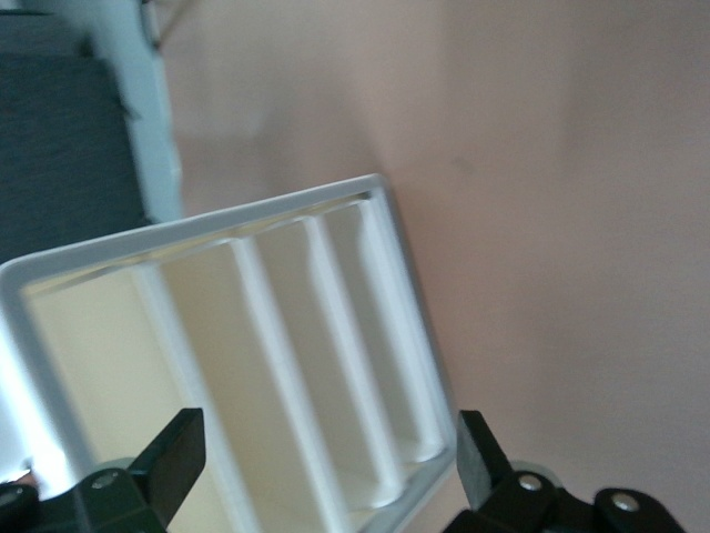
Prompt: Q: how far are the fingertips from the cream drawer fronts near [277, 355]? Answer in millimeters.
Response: About 146 mm from the cream drawer fronts near [277, 355].

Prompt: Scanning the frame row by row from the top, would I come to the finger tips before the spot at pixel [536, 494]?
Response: Yes.

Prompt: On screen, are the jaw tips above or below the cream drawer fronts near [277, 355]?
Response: The jaw tips appear below the cream drawer fronts near [277, 355] in the image.

